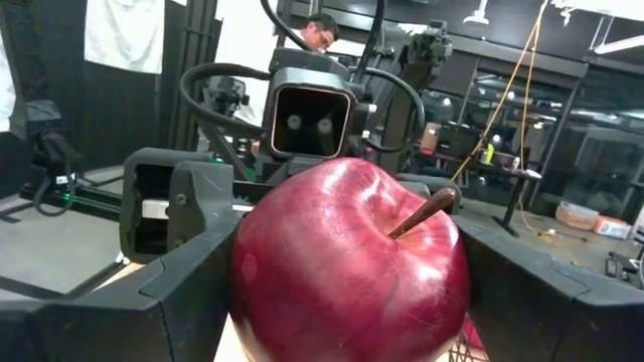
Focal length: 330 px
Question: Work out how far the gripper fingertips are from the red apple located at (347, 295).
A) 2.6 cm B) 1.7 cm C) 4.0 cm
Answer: C)

